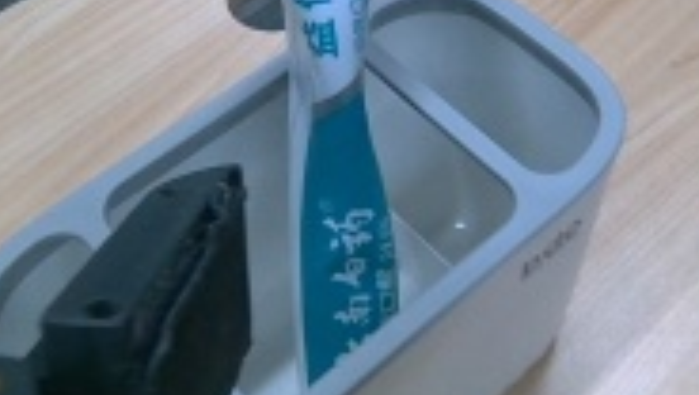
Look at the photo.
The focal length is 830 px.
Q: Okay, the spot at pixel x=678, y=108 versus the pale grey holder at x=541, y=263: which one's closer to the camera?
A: pale grey holder at x=541, y=263
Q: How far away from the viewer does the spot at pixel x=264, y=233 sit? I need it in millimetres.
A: 229
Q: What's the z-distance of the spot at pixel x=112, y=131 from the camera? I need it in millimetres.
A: 344
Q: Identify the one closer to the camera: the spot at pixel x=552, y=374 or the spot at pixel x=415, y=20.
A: spot at pixel x=415, y=20
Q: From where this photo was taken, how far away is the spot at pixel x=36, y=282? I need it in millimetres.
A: 187
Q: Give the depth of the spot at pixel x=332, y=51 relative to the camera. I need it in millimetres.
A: 163
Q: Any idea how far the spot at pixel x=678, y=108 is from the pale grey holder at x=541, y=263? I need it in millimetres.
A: 164
